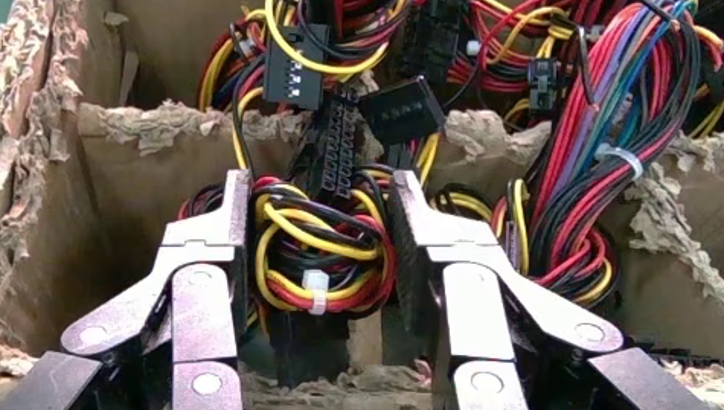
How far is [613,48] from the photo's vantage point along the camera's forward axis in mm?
205

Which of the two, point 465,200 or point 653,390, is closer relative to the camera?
point 653,390

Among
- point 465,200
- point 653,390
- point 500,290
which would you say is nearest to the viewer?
point 653,390

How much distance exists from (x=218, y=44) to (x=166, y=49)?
0.032 meters

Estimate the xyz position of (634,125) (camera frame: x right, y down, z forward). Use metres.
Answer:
(0.085, -0.025, 0.222)

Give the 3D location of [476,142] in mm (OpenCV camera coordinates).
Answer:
(36, -20, 220)

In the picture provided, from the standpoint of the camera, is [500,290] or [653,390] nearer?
[653,390]

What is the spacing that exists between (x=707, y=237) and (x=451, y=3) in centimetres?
12.9

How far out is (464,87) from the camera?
0.902 ft

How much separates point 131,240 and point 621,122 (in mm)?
174

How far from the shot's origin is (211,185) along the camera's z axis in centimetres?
22.3

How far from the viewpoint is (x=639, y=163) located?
0.212 metres

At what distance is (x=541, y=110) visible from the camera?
0.238m

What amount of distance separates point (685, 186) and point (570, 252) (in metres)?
0.052

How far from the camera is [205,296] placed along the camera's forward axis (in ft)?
0.337

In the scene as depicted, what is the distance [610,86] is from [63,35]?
0.174 m

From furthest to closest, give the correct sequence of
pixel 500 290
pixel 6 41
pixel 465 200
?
pixel 465 200 → pixel 6 41 → pixel 500 290

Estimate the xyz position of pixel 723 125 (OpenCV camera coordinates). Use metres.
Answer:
(0.149, -0.033, 0.297)

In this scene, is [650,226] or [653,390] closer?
[653,390]

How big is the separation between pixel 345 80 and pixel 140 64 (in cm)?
13.1

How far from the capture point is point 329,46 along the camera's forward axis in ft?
0.615

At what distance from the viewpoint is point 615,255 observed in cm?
22.6

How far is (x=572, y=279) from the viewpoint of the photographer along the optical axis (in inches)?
8.45
